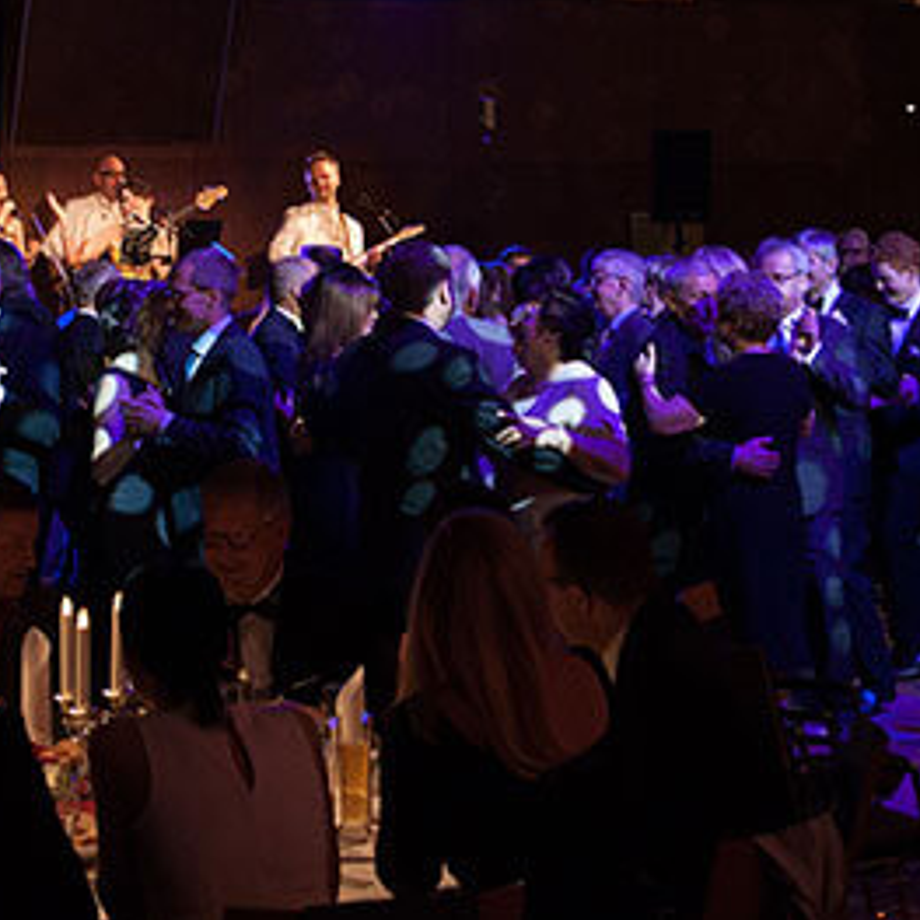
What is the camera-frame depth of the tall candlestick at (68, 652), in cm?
443.8
